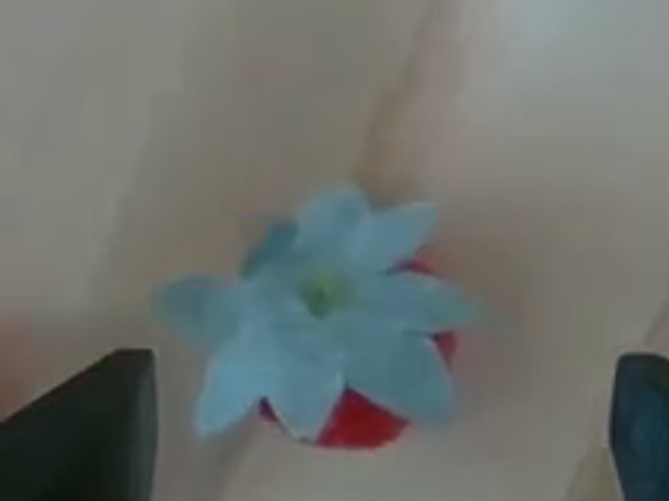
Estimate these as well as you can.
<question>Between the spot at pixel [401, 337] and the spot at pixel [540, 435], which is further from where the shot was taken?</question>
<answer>spot at pixel [540, 435]</answer>
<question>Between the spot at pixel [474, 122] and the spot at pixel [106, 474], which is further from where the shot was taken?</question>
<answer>spot at pixel [474, 122]</answer>
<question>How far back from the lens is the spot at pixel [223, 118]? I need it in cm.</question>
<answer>15.9</answer>
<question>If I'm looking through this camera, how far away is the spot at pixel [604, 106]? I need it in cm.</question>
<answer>16.2</answer>
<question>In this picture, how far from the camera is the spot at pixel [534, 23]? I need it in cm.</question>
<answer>15.8</answer>
